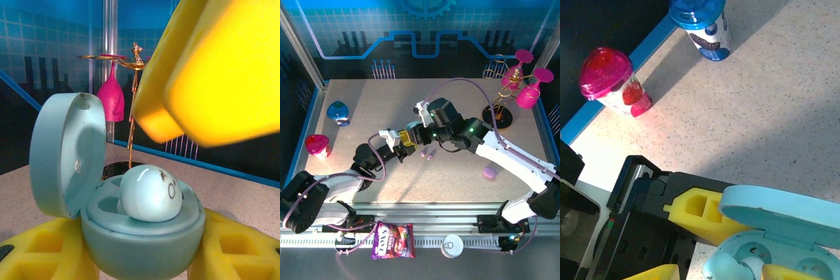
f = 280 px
Relative to my fingers, the light blue charging case at (801, 215) is on my right.
Ignoring sideways offset, the light blue earbud at (733, 275) is ahead of the fingertips along the approach axis by 1.5 cm.
Depth-wise, along the approach, the light blue charging case at (801, 215) lies in front of the fingers by 0.9 cm.
To point right at the light blue charging case at (801, 215), the image-frame shift for the gripper is up.
Relative to the jaws, the side-to-side position of the light blue earbud at (733, 275) is 0.5 cm right.
